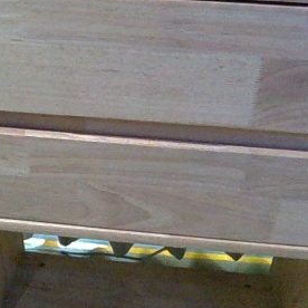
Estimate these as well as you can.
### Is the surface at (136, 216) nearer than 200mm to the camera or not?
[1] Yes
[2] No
[2] No

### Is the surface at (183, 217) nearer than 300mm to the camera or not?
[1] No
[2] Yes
[1] No

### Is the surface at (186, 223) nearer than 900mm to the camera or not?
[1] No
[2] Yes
[2] Yes

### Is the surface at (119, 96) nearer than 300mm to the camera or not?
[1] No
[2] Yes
[1] No

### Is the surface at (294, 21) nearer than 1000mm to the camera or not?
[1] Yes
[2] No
[1] Yes

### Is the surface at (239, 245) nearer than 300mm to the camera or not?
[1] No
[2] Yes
[1] No

